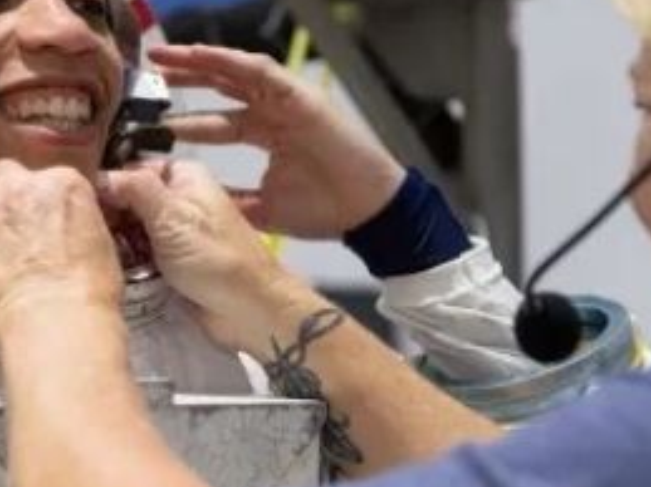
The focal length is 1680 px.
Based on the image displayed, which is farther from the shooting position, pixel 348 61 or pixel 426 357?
pixel 348 61

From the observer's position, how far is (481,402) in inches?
56.0

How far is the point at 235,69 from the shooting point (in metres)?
1.45

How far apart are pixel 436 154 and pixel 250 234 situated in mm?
1187

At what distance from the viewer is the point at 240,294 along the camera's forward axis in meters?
1.21

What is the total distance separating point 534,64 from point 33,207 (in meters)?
1.79

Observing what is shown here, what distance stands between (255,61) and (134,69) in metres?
0.13

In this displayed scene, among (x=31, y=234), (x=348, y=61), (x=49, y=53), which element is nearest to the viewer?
(x=31, y=234)

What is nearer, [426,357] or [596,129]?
[426,357]

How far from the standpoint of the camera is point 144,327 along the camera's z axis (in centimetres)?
124

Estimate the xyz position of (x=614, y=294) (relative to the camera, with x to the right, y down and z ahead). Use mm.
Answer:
(436, 77, 2552)

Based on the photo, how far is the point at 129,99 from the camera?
1316 mm

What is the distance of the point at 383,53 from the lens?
2364 mm

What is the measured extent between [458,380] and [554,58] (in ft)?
4.26

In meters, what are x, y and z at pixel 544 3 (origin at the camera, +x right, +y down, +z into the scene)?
(0.35, -0.38, 2.68)

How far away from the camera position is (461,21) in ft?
7.63

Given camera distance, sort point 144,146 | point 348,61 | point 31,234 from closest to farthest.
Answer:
point 31,234
point 144,146
point 348,61

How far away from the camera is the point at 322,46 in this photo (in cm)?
222

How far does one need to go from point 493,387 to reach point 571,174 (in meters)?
1.30

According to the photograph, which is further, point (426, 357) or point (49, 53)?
point (426, 357)

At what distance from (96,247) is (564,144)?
5.73ft

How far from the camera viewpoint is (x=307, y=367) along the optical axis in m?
1.21

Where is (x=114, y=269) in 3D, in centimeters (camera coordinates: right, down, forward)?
(-13, 2, 101)
